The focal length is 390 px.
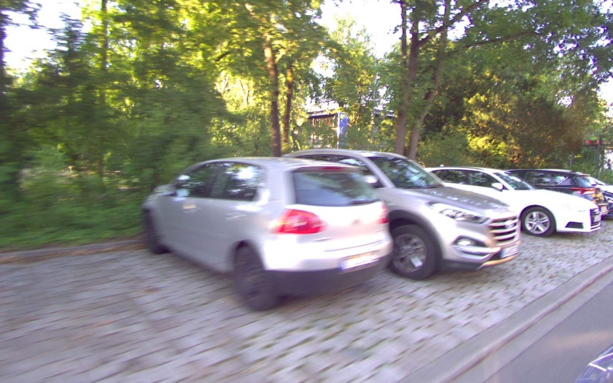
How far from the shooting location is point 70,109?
25.3 feet

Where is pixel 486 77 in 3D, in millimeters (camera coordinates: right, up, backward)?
(10101, 6198, -21921)

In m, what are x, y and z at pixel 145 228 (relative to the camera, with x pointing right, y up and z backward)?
(-2.50, -0.56, -5.94)

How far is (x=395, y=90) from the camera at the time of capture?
42.5ft

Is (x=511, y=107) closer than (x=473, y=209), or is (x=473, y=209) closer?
(x=473, y=209)

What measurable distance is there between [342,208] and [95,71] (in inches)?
304

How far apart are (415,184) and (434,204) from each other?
2.04 ft

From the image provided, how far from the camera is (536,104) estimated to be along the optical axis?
19265 millimetres

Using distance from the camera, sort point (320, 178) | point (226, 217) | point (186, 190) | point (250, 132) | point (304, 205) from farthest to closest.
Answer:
point (250, 132) > point (186, 190) > point (226, 217) > point (320, 178) > point (304, 205)

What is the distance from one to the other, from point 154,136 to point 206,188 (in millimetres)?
3153

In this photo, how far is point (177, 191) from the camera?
5266 millimetres

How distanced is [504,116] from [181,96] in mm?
20287

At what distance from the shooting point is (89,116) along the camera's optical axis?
8627 millimetres

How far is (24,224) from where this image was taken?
5.80 meters

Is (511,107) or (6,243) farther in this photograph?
(511,107)

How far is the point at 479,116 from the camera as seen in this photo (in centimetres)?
1934

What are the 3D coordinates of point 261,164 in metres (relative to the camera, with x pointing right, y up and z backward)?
(-0.49, 0.28, -4.15)

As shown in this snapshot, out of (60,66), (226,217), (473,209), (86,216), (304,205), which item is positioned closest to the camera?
(304,205)

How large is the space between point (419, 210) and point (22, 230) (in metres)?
5.76

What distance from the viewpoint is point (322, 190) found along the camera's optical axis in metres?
4.50

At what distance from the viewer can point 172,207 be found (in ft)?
16.8

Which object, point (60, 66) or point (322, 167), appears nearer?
point (322, 167)

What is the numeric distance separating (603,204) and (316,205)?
33.3ft
